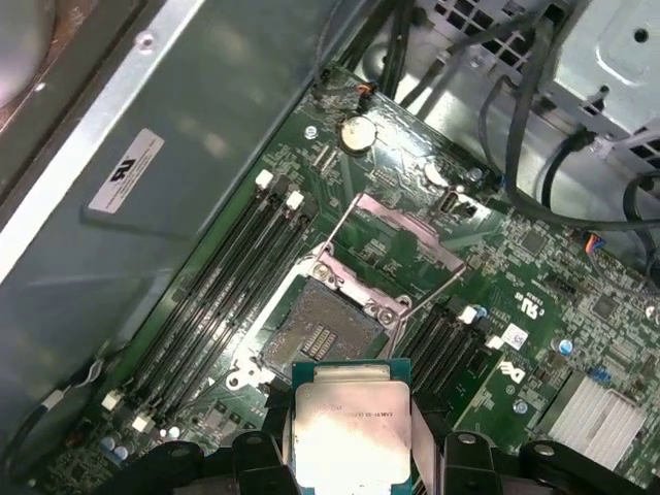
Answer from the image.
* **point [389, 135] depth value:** 0.245 m
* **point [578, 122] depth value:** 0.258 m
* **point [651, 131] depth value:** 0.230 m
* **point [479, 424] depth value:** 0.243 m
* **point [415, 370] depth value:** 0.240 m
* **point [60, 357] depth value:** 0.174 m
